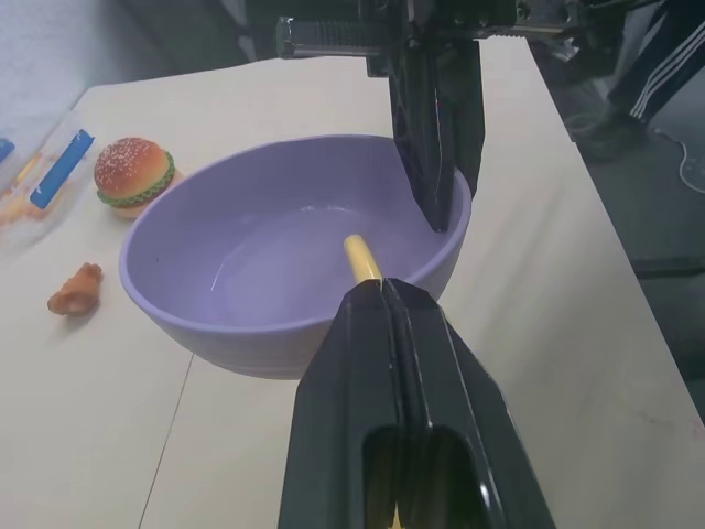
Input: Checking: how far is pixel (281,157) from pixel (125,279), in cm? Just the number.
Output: 9.5
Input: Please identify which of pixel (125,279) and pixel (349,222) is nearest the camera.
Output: pixel (125,279)
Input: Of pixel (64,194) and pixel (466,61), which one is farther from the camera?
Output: pixel (64,194)
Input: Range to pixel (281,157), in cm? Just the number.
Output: 20.8
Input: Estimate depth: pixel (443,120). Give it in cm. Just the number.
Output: 16.0
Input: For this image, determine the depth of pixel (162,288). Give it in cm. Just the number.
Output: 17.2
